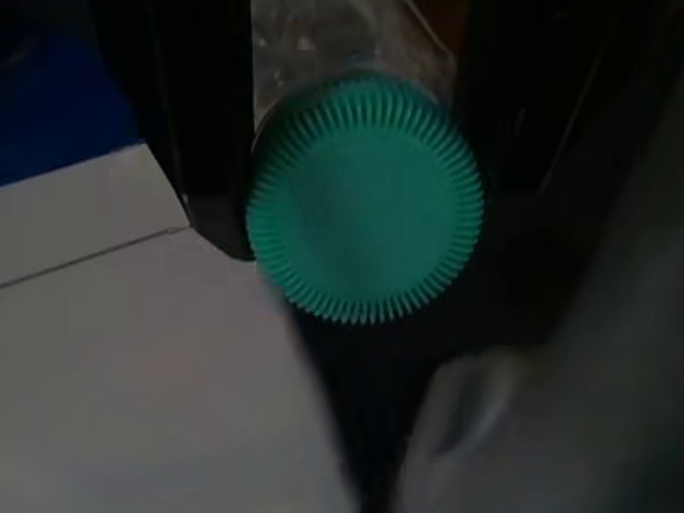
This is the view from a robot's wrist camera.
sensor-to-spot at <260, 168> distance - 3.6 inches
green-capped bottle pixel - <364, 213>
